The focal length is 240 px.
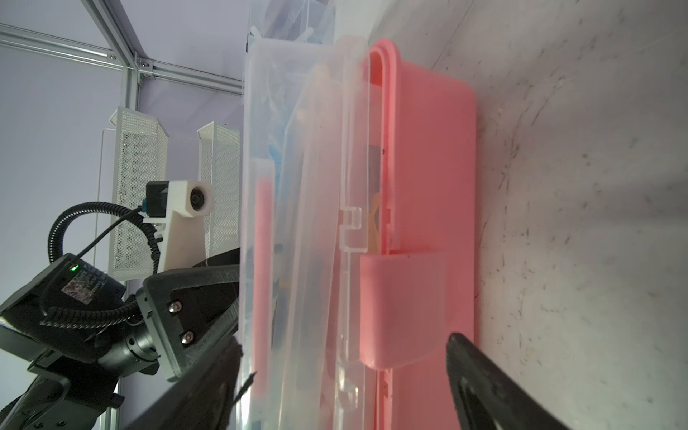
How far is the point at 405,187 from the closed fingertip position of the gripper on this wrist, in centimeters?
7.7

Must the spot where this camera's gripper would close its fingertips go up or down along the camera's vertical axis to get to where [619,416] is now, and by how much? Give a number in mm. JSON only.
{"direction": "down", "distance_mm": 30}

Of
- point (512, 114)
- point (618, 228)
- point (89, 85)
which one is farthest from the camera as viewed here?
point (89, 85)

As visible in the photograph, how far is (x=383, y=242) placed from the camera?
12.2cm

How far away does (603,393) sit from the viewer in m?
0.106

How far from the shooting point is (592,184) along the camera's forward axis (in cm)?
11.1

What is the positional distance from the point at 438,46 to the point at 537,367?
8.50 inches

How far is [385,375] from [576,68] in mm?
170

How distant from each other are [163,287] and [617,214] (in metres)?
0.254

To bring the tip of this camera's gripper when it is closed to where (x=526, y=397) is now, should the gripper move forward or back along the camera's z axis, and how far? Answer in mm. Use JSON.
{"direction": "back", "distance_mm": 32}

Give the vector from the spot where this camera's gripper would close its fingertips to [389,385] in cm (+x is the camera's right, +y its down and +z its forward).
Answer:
(2.4, 3.1, 2.5)

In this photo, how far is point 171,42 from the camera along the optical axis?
573 mm

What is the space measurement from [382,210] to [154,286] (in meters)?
0.161

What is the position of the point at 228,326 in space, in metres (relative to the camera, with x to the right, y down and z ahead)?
(-0.079, 0.077, 0.173)

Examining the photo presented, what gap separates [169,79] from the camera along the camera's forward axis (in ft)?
2.119

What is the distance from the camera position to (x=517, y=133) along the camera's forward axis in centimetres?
14.1

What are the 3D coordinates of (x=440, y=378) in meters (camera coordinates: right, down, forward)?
(0.056, 0.087, 0.133)

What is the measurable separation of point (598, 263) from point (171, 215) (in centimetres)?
27.6

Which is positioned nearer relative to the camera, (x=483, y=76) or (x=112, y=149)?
(x=483, y=76)

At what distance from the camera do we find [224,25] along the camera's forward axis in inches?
20.75

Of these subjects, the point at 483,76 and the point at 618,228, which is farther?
the point at 483,76

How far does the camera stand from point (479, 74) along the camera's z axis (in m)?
0.164

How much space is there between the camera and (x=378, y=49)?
0.124 metres

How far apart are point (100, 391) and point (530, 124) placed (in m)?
0.385

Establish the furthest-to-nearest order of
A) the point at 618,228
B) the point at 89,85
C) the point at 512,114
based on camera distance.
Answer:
1. the point at 89,85
2. the point at 512,114
3. the point at 618,228

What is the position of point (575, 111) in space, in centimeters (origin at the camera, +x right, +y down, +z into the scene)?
(11.5, -4.5, 11.8)
